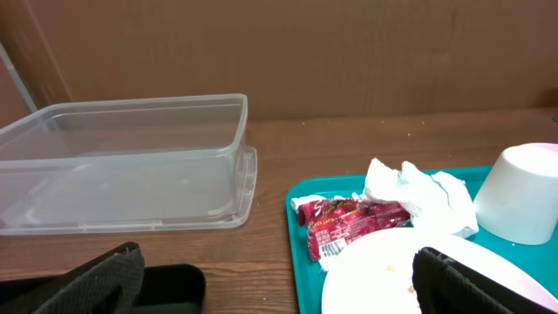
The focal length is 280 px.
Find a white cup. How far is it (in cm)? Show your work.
Position in the image: (516, 200)
Edges: (515, 146), (515, 242)
Span in the image = 242 − 146 = 96 px
Physical span ≈ 10.1 cm
Distance from the camera = focal length × physical span ÷ span in the image = 280 × 10.1 ÷ 96 = 29.5 cm
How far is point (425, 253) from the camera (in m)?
0.090
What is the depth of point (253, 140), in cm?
54.2
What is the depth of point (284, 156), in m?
0.484
